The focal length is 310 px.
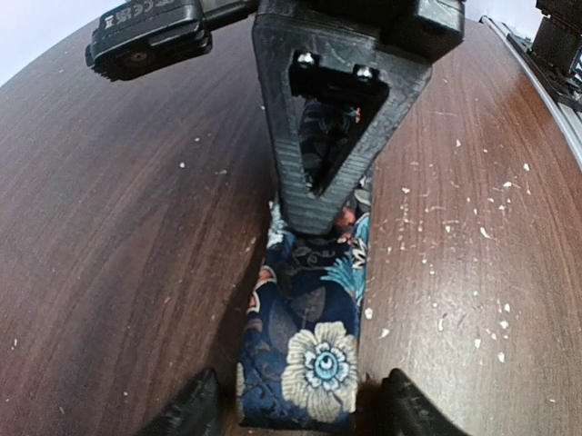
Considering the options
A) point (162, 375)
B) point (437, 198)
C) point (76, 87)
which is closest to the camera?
point (162, 375)

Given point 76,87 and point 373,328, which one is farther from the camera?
point 76,87

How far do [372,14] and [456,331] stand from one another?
0.122m

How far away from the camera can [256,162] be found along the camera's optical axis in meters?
0.158

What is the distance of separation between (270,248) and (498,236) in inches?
4.51

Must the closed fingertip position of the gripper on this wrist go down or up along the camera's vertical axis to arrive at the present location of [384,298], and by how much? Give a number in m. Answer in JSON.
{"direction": "up", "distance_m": 0.025}

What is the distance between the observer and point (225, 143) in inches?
6.59

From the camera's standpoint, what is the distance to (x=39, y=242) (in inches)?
5.02

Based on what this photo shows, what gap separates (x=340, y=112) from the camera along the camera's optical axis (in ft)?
0.492

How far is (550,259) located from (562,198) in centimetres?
5.9

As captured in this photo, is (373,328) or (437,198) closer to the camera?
(373,328)

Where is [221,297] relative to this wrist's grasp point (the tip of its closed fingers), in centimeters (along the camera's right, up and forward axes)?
(-3.2, 2.5, 2.3)

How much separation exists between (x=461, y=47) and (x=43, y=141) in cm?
42.9

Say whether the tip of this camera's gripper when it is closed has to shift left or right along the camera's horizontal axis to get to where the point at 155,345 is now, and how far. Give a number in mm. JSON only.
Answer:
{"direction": "left", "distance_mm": 56}

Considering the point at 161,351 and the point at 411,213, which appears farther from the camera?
the point at 411,213

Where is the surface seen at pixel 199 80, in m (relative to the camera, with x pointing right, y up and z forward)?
(-0.078, 0.115, 0.213)

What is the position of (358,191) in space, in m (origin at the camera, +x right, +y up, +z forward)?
(0.025, 0.015, 0.125)

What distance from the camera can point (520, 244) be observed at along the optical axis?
0.130 metres

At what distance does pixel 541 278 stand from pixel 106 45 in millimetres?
223

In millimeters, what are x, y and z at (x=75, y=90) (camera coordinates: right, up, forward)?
(-218, 134, 224)

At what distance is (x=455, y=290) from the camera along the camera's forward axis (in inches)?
4.63

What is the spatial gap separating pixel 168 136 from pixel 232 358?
137mm

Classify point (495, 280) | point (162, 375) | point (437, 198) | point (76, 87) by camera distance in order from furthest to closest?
point (76, 87), point (437, 198), point (495, 280), point (162, 375)

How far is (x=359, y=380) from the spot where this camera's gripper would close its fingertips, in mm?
21

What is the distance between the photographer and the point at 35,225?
0.134 meters

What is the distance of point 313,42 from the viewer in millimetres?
90

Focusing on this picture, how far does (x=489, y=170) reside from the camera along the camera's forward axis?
160 mm
